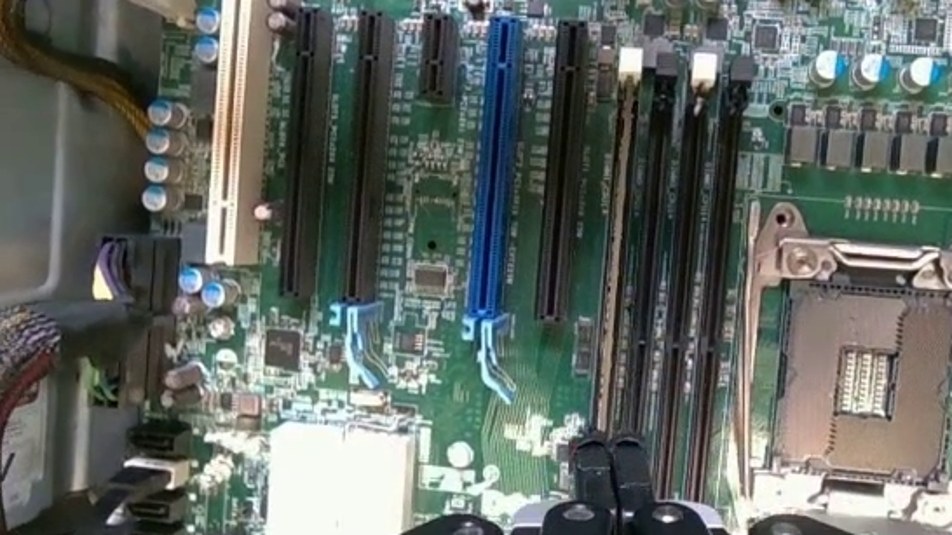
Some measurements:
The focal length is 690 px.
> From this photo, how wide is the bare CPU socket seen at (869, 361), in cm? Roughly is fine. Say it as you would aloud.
Five centimetres.
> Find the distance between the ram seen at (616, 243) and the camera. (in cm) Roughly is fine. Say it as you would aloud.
Twenty-one centimetres.
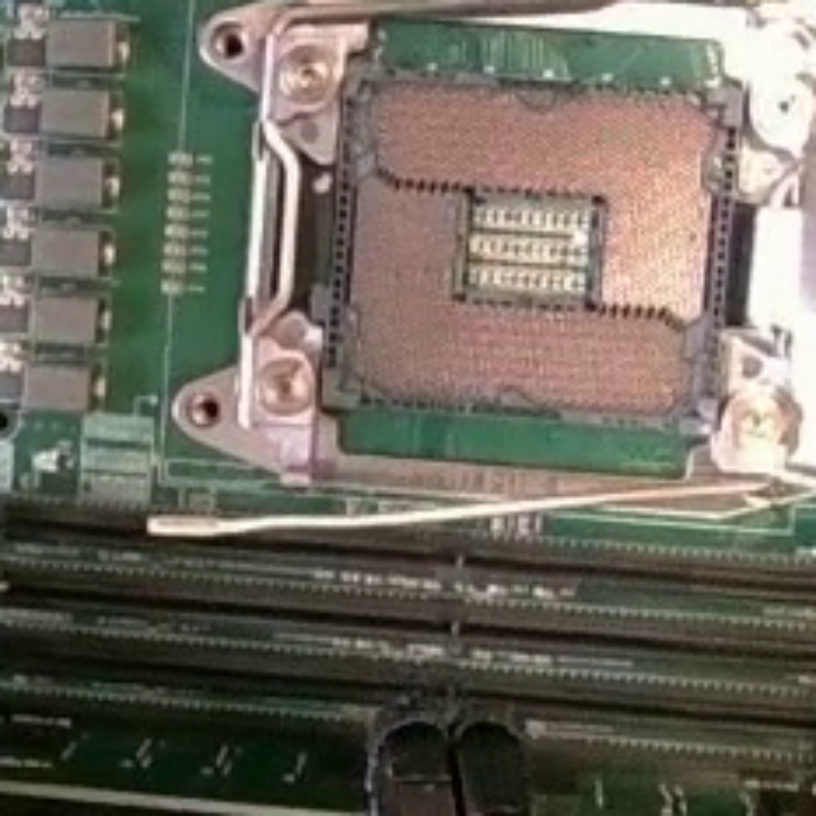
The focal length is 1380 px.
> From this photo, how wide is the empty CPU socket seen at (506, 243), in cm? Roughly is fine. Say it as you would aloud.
Six centimetres.
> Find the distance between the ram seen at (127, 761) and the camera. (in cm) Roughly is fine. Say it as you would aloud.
Nineteen centimetres.
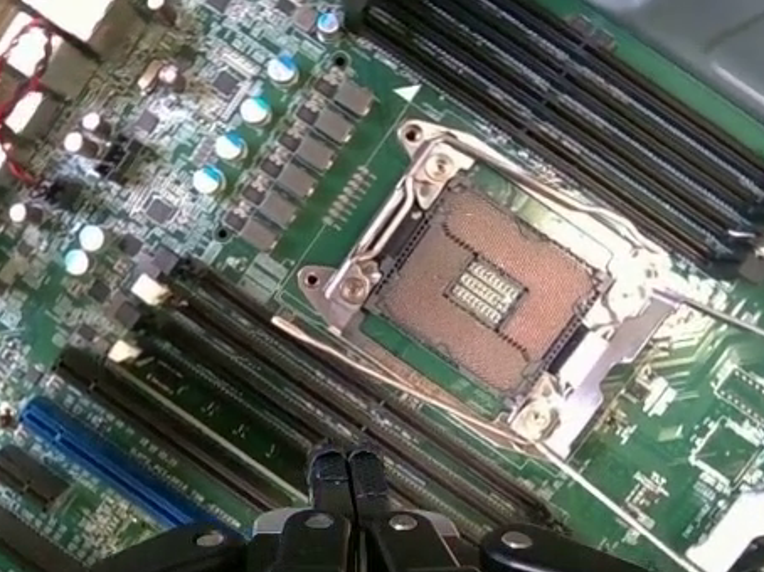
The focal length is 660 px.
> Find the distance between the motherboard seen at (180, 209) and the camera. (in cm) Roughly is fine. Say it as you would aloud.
Twenty-two centimetres.
